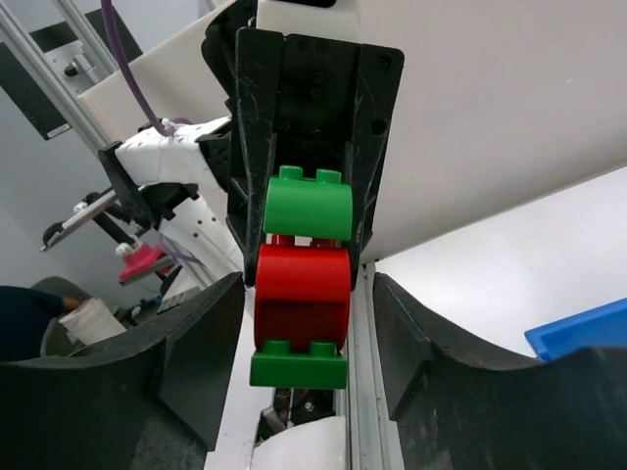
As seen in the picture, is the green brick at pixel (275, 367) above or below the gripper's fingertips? Below.
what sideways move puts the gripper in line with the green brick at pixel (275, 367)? 0.009 m left.
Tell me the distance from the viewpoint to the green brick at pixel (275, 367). 0.125 m.
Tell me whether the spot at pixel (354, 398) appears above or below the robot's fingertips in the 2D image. Below.
